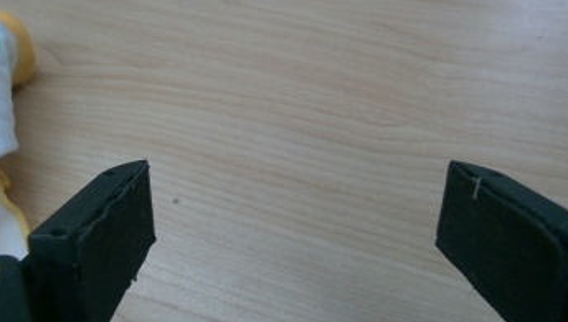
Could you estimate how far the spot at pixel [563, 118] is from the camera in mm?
194 mm

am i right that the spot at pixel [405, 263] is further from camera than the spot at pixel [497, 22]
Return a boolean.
false

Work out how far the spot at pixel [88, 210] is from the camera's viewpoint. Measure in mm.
67 mm

